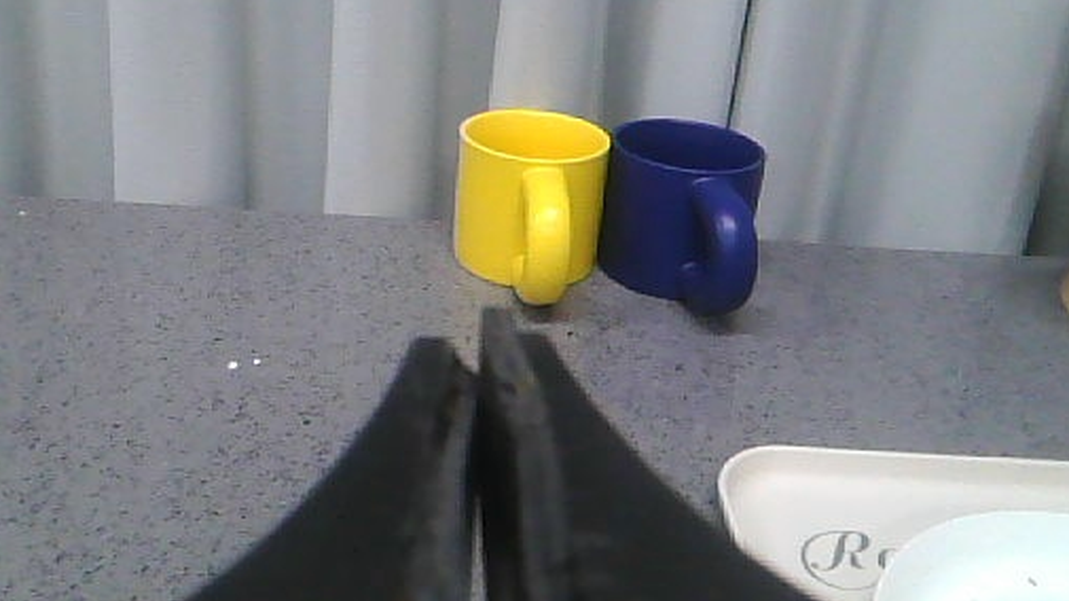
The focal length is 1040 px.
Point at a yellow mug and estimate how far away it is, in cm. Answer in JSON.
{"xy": [530, 166], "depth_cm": 57.2}
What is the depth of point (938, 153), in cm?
66.8
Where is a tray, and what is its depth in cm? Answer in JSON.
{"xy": [822, 515], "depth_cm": 42.9}
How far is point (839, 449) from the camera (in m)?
0.454
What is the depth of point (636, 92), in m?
0.664
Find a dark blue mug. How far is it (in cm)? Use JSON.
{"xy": [680, 193], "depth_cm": 57.4}
